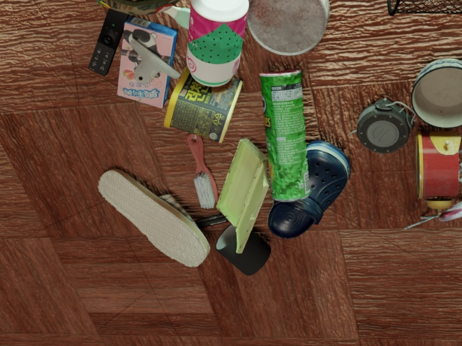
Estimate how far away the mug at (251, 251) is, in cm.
133.0
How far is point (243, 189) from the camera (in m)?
1.19
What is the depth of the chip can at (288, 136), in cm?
109.8
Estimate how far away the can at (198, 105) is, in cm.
109.9
